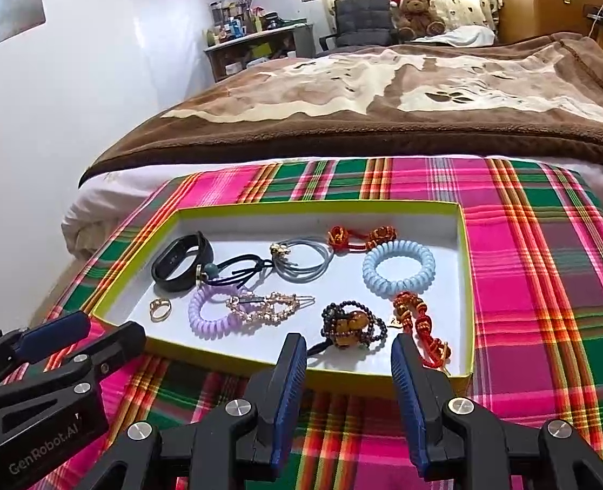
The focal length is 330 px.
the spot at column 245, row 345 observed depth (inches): 9
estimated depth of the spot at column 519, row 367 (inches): 6
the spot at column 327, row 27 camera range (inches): 88
